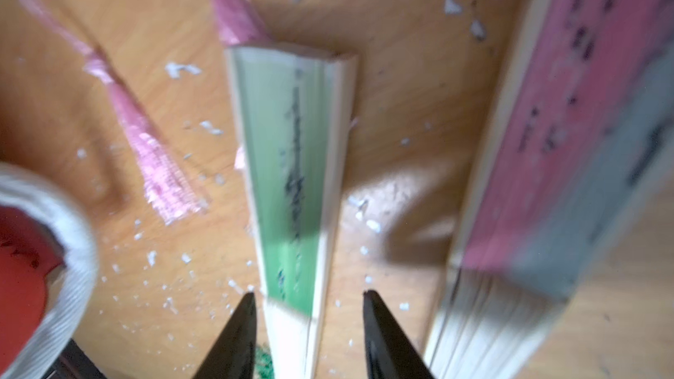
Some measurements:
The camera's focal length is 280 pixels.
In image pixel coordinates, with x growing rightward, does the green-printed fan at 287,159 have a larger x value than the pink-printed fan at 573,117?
no

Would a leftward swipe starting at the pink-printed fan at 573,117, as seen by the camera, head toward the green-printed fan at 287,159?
yes

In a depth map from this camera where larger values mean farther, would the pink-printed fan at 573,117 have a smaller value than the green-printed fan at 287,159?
yes

